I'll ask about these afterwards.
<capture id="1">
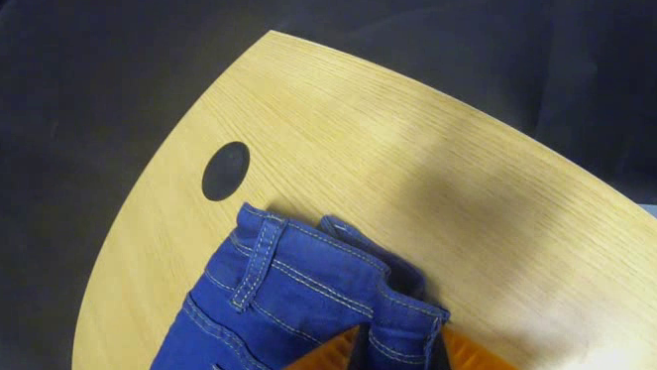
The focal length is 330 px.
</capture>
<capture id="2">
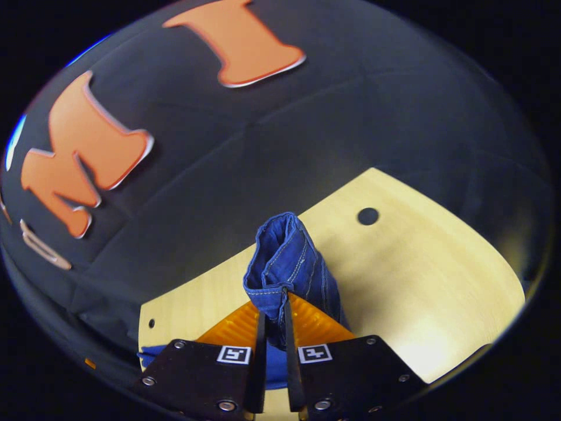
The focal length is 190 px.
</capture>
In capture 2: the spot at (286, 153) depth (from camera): 13.7 inches
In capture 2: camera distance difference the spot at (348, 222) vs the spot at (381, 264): 4.3 inches
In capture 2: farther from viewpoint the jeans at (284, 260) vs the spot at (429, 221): the spot at (429, 221)
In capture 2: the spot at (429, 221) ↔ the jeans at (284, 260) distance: 12.9 inches
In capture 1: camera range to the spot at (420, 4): 12.2 inches
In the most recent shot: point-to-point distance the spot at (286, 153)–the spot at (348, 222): 8.4 inches
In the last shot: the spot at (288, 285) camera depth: 5.2 inches
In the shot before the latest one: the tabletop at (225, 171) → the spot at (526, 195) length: 8.1 inches
